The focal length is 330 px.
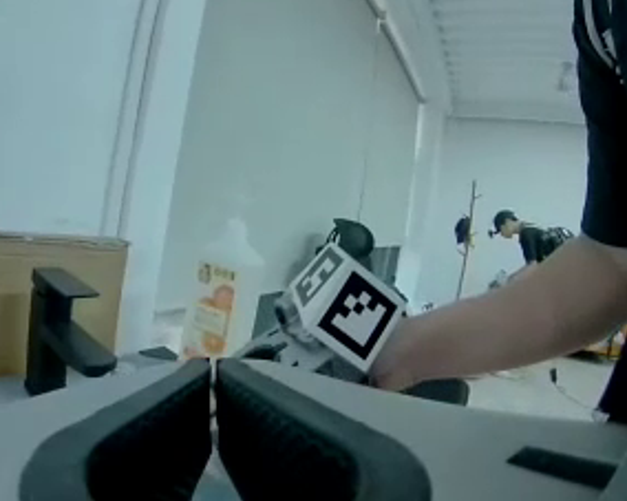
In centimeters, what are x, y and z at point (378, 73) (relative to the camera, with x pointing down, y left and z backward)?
(-143.1, -60.4, -259.8)

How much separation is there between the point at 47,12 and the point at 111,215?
0.352 metres

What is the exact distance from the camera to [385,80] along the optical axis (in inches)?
109.00

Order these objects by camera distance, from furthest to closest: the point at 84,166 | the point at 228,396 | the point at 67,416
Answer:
1. the point at 84,166
2. the point at 228,396
3. the point at 67,416

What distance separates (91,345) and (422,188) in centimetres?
435.2

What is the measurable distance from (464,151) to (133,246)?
16.406ft

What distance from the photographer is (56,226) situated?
1.322 ft

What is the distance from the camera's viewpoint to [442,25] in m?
3.198

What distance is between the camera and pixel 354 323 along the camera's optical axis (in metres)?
0.261

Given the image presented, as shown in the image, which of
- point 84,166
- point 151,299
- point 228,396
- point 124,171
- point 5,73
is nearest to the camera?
point 228,396

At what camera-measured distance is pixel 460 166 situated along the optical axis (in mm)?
4614

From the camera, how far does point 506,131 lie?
4.521 meters

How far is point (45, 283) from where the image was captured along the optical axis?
0.974ft

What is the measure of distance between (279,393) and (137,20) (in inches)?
25.36

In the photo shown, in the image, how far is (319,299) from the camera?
26.2 cm

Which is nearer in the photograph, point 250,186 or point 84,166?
point 84,166

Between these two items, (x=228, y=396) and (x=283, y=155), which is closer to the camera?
(x=228, y=396)

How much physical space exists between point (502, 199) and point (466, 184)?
19.86 inches

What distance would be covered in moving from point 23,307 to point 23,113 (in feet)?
0.941

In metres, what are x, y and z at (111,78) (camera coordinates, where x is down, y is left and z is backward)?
(-0.287, 0.325, -0.432)

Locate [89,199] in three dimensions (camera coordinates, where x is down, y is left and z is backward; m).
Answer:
(-0.075, 0.356, -0.447)

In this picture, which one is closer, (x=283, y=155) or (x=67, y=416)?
(x=67, y=416)

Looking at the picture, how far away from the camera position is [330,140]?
1846 millimetres
